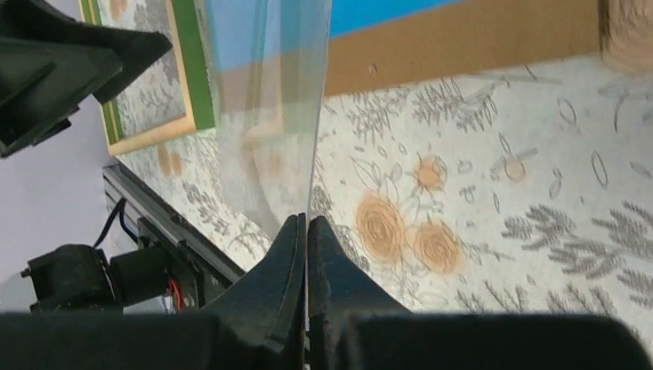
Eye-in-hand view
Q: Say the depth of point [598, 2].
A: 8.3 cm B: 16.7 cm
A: B: 16.7 cm
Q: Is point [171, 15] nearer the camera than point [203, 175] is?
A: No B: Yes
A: B: Yes
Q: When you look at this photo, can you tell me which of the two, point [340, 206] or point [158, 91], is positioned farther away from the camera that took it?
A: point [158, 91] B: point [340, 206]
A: A: point [158, 91]
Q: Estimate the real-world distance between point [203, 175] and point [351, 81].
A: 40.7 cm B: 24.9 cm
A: B: 24.9 cm
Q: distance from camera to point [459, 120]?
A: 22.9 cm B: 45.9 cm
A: A: 22.9 cm
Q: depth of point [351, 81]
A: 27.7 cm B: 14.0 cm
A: A: 27.7 cm
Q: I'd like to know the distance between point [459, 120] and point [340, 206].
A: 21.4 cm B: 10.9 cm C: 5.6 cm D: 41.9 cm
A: B: 10.9 cm
